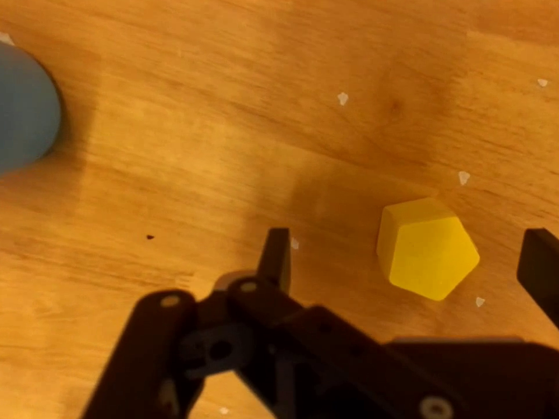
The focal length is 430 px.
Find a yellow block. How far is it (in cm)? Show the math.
Pixel: (435, 256)
Opposite edges: (383, 209), (458, 283)
Apparent size = sqrt((458 - 383)^2 + (283 - 209)^2) = 105 px
Real size ≈ 5.1 cm
Depth = focal length * real size / apparent size = 430 * 5.1 / 105 = 20.9 cm
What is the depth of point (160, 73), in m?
0.21
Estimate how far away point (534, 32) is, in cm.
20.9
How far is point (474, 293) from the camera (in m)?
0.24
